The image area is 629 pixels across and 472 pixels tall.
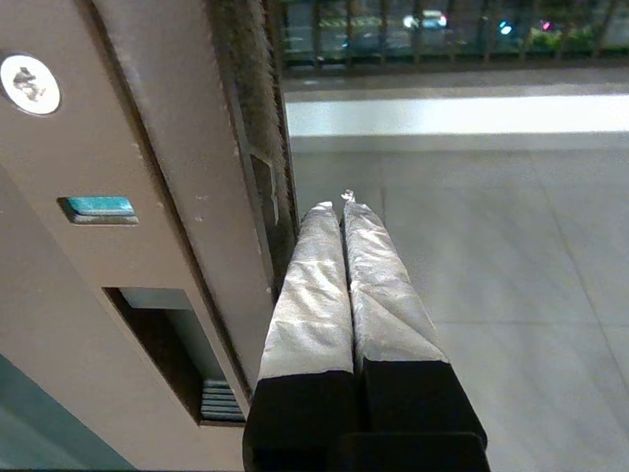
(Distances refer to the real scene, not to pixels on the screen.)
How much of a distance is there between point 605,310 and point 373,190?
893mm

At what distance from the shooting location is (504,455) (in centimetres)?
113.2

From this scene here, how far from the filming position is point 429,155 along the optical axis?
1.935 metres

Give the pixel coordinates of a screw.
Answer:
(28, 84)

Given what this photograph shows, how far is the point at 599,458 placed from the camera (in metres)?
1.115

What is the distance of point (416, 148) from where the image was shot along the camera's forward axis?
6.337 feet

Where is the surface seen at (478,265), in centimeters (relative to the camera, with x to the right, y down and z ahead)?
(56.3, 10.2, 155.1)

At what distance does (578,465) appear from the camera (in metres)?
1.105

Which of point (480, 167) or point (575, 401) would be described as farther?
point (480, 167)

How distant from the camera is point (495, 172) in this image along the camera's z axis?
6.125ft

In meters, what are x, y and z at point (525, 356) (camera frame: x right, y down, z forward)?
(0.616, 0.352, 1.317)

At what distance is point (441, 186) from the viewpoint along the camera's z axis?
5.987ft

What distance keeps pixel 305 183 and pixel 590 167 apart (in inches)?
45.71

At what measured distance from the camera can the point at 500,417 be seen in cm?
120.1

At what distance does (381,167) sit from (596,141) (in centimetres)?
89.2

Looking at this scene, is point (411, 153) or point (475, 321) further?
point (411, 153)

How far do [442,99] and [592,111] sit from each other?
23.25 inches
